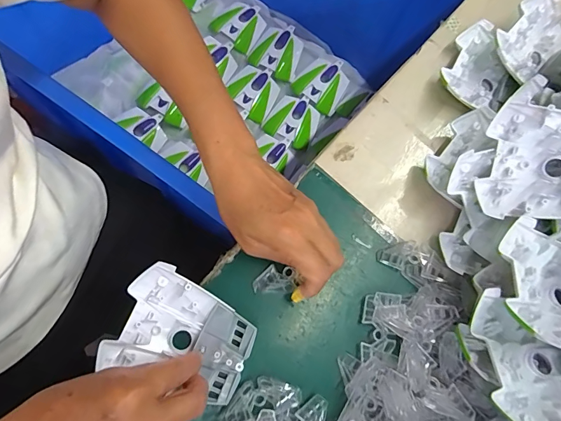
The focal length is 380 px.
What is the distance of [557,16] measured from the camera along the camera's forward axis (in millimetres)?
416

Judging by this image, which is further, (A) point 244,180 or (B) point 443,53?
(B) point 443,53

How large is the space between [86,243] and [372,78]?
1.958 ft

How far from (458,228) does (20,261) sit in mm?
412

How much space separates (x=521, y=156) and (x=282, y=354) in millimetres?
270

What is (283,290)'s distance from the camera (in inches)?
13.42

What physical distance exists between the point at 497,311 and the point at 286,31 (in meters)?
0.63

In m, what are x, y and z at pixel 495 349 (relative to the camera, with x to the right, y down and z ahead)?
(0.162, 0.105, 0.289)

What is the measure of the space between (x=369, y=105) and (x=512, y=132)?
138 millimetres

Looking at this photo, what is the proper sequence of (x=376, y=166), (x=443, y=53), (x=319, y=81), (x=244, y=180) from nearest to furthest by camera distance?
(x=244, y=180) < (x=376, y=166) < (x=443, y=53) < (x=319, y=81)

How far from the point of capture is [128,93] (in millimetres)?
706

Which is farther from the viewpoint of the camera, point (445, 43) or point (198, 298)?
point (445, 43)

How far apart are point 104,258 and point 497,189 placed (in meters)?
0.52

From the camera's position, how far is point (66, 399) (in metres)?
0.24

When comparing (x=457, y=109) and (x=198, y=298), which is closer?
(x=198, y=298)

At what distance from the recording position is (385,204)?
1.257ft

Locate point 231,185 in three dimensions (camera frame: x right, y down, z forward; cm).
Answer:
(-3.9, -2.0, 30.8)

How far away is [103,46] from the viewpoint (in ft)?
2.33

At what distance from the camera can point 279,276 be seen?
34.2 cm

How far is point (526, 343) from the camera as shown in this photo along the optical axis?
0.30 m

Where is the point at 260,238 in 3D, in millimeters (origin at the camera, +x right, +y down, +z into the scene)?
(-16, 22, 303)

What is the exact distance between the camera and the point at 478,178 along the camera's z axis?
0.34 m

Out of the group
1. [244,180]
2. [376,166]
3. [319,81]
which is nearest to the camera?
[244,180]
